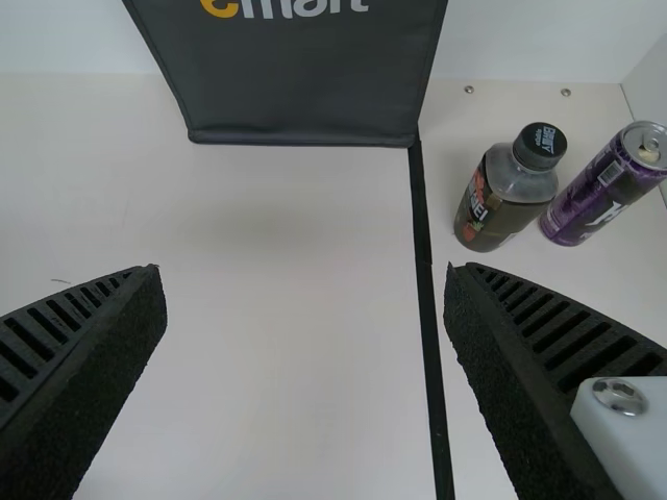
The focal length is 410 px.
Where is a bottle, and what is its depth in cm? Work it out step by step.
Location: (508, 190)
Edge pixels: (480, 161), (541, 212)
Span in the image = √((541 - 480)² + (212 - 161)²) = 80 px
Actual span ≈ 7.5 cm
Depth = focal length × actual span / span in the image = 410 × 7.5 / 80 = 38.4 cm
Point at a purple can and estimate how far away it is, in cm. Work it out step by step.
Location: (604, 188)
Edge pixels: (588, 163), (629, 205)
Span in the image = √((629 - 588)² + (205 - 163)²) = 59 px
Actual span ≈ 5.5 cm
Depth = focal length × actual span / span in the image = 410 × 5.5 / 59 = 38.2 cm
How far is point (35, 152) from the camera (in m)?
0.53
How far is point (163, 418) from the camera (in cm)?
39.8
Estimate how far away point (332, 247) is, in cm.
48.2
